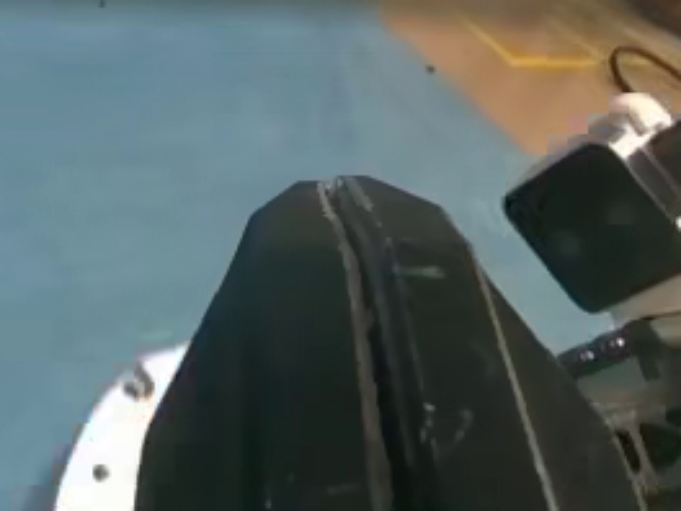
pixel (x=63, y=481) z distance from camera ... 27.2 cm.
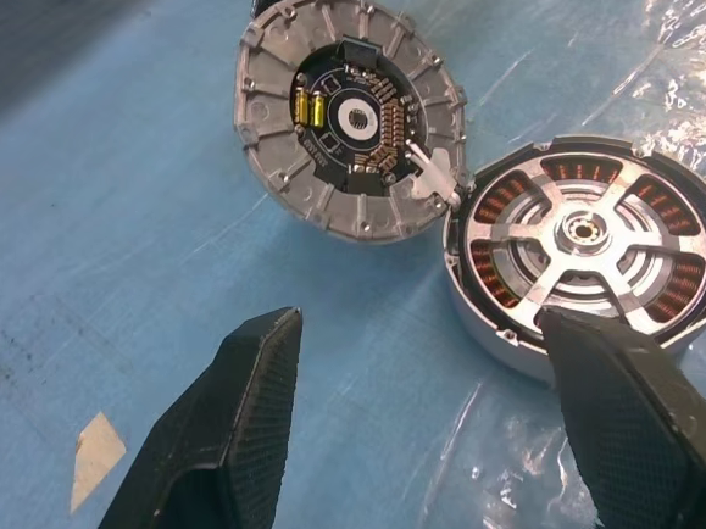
pixel (x=689, y=217) z distance from camera ... 15.1 cm.
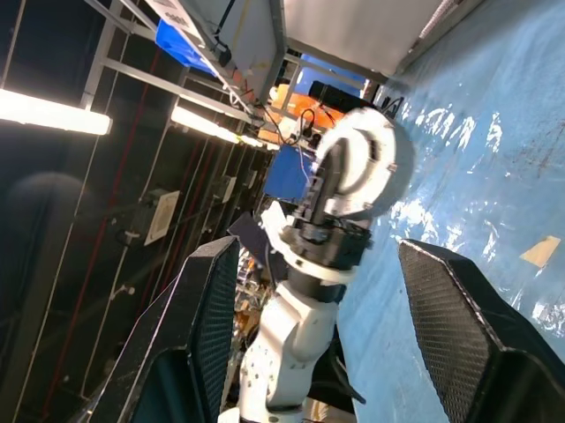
pixel (x=307, y=340) z distance from camera ... 28.6 cm.
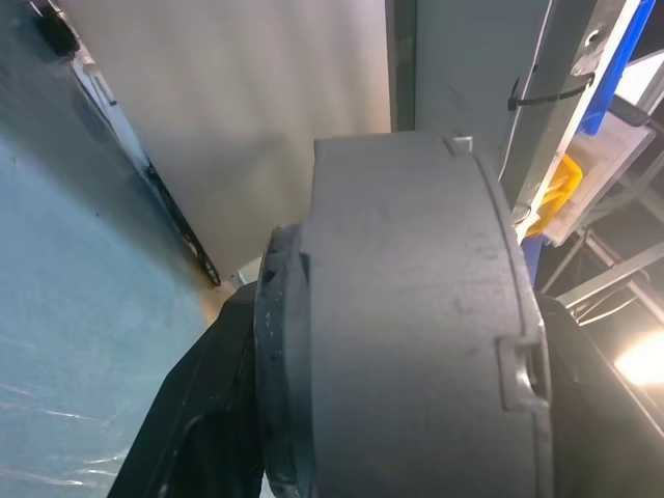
pixel (x=95, y=363) z distance from camera ... 28.5 cm.
